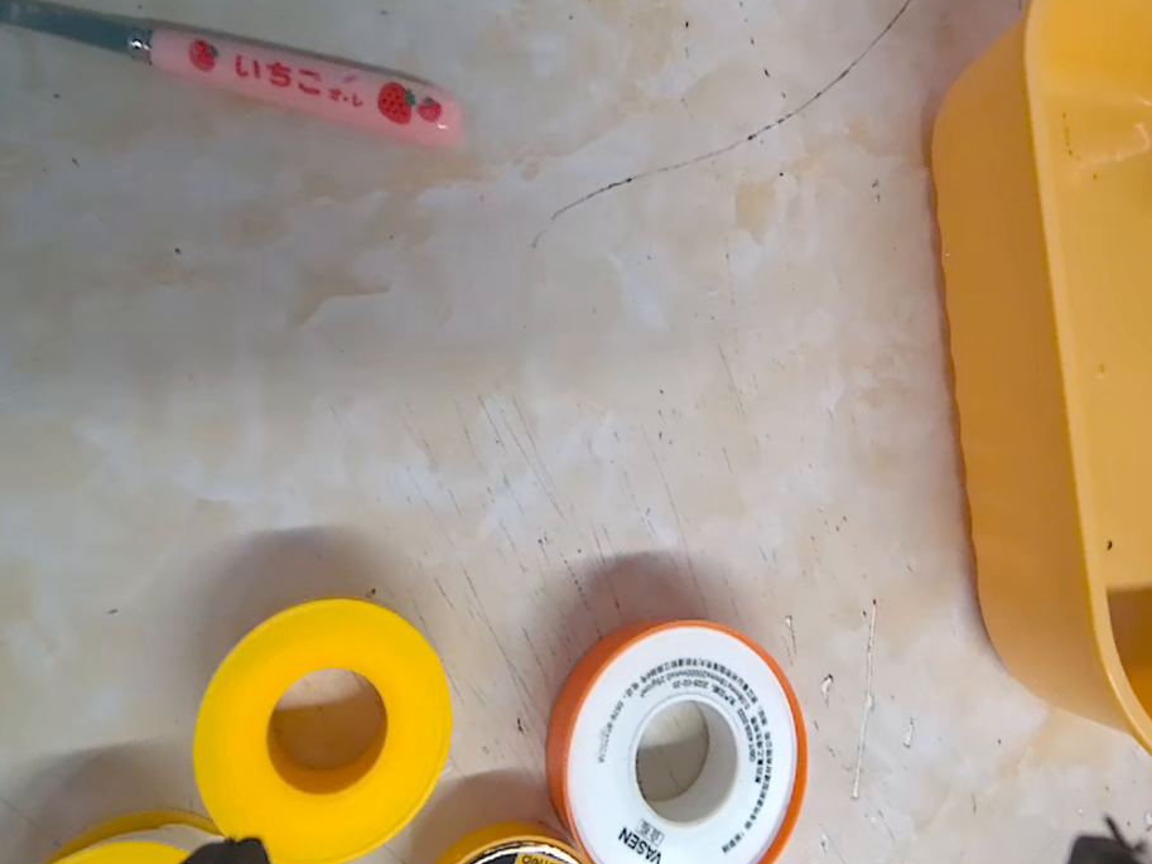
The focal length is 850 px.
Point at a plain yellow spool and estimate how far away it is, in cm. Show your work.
Pixel: (322, 819)
Endpoints: (215, 671), (431, 792)
Size in the image = √((431 − 215)² + (792 − 671)²) = 248 px
Real size ≈ 5.7 cm
Distance = focal length × real size / size in the image = 850 × 5.7 / 248 = 19.5 cm
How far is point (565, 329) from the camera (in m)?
0.257
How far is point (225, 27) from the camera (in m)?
0.236
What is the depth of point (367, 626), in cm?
20.5
